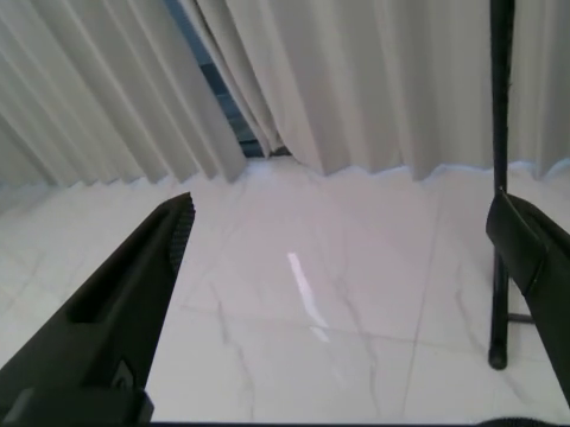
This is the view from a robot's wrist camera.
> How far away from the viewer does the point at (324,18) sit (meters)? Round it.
About 1.27 meters.
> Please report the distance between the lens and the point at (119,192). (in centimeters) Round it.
About 221 centimeters.
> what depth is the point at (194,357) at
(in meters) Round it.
About 1.18 meters.
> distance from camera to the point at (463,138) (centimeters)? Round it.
About 137 centimeters.
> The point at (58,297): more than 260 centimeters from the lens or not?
No.
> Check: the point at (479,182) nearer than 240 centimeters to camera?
Yes.
